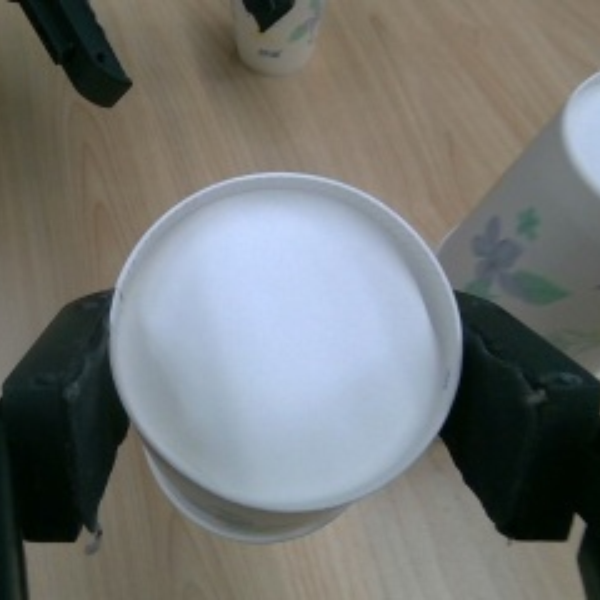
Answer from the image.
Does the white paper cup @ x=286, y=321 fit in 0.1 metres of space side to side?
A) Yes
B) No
A
